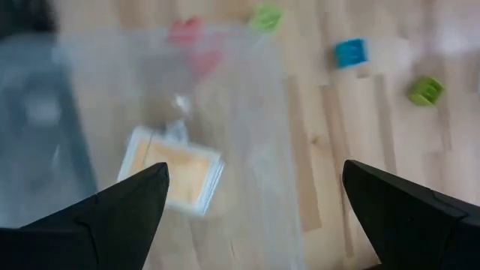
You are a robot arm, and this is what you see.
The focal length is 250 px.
From the camera's view, which side of the small green plastic block at [427, 89] should you push, right or left, to slide it toward the small blue block at [350, 49]?
Right
Sweeping the small blue block at [350, 49] farther from the small green plastic block at [427, 89]: fingers go on which side of the small blue block at [350, 49], right or left, in the camera view?
Right
